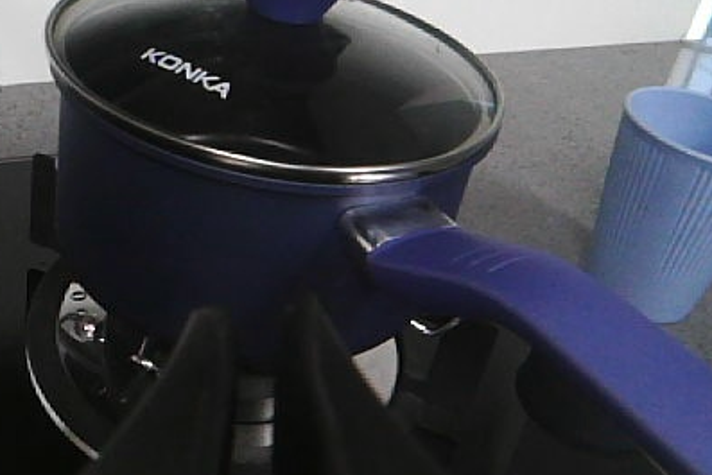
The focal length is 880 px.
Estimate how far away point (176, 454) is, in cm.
7.8
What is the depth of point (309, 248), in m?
0.27
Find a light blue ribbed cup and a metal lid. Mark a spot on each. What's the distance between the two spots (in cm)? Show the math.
Light blue ribbed cup: pixel (700, 162), depth ~ 41.0 cm
Metal lid: pixel (262, 94), depth ~ 28.0 cm
Gap in the image plane ~ 20.3 cm
Depth gap = 41.0 - 28.0 = 13.0 cm
Total distance = sqrt(gap in the image plane**2 + depth gap**2) = sqrt(20.3**2 + 13.0**2) = 24.1 cm
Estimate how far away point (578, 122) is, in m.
0.64
